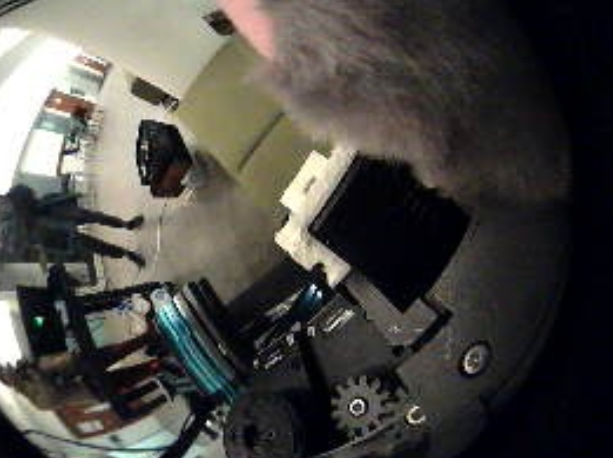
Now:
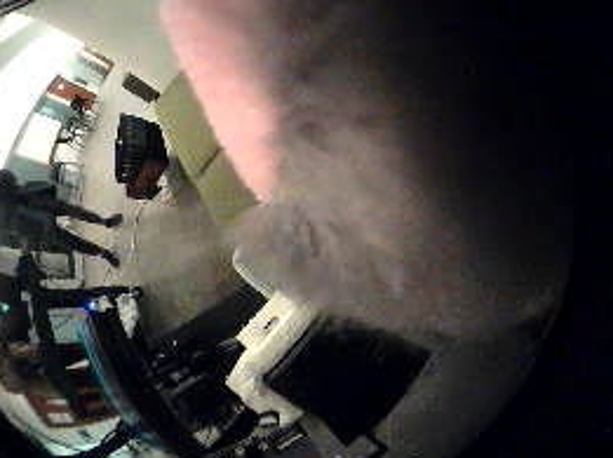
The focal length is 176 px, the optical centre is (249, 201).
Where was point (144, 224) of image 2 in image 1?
[168, 222]
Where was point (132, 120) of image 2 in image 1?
[154, 125]
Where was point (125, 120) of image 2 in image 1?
[147, 126]
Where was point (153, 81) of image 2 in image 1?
[169, 81]
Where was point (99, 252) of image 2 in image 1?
[124, 254]
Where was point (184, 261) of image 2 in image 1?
[214, 251]
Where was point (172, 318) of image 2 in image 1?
hidden
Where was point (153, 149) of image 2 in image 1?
[177, 149]
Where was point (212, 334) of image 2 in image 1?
[258, 307]
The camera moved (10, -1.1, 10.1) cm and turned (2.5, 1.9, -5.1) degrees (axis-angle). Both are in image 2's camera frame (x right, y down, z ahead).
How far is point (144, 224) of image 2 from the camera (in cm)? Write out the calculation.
Same point in image 1: (168, 222)
Lens distortion: too large to triangulate
Depth ≈ 133.7 cm
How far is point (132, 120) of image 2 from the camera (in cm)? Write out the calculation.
Same point in image 1: (154, 125)
Lens distortion: too large to triangulate
Depth ≈ 86.6 cm
